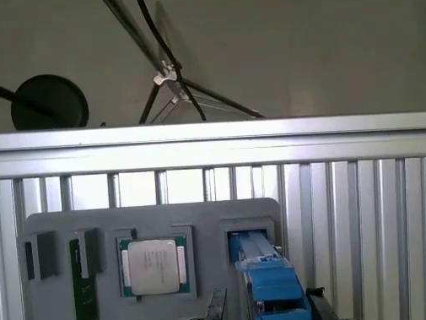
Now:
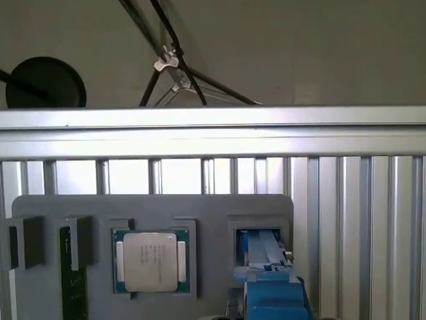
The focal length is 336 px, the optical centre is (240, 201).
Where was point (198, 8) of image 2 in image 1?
[194, 21]
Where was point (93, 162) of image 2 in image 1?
[104, 175]
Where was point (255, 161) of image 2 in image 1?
[251, 169]
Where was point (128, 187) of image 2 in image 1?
[137, 197]
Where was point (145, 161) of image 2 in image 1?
[152, 173]
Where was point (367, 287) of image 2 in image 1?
[359, 281]
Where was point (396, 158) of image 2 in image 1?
[380, 161]
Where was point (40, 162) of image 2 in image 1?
[56, 178]
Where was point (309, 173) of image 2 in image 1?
[301, 178]
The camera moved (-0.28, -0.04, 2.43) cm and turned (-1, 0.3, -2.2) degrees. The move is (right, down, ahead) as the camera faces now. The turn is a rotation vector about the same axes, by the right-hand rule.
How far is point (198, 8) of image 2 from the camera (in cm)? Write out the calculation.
Match in image 1: (194, 21)
Lens distortion: small
With the camera's turn undone = (194, 21) rotated by (1, -0.3, 2.2) degrees = (199, 12)
Parallax in y = 12 - 8 = 4 px, too small to triangulate
Estimated depth ≈ 107.1 cm
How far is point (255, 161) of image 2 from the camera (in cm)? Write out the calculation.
Match in image 1: (251, 169)
Lens distortion: small
With the camera's turn undone = (251, 169) rotated by (1, -0.3, 2.2) degrees = (251, 163)
Parallax in x = 251 - 255 = -4 px, too small to triangulate
Estimated depth ≈ 25.6 cm
